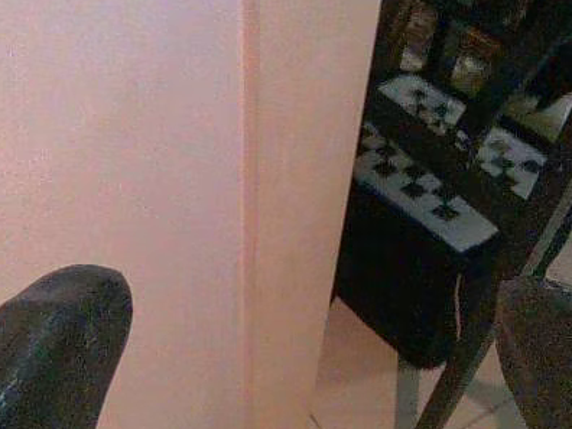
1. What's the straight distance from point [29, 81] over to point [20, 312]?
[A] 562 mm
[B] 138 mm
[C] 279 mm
C
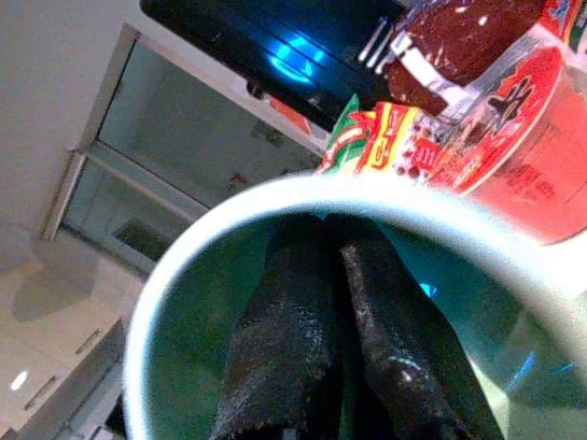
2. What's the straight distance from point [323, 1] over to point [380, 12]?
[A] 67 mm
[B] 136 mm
A
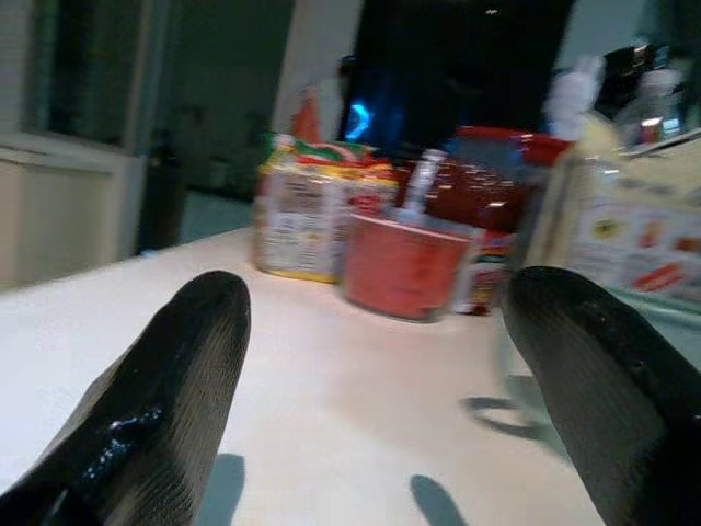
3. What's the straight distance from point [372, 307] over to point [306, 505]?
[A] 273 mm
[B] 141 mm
A
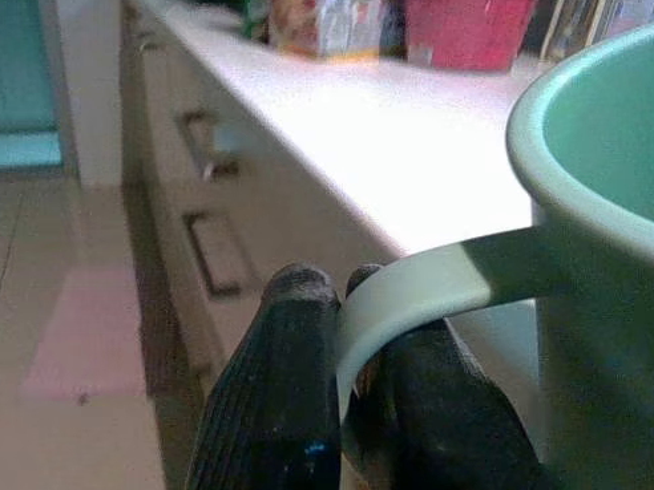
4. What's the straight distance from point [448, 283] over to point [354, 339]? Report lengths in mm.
14 mm.
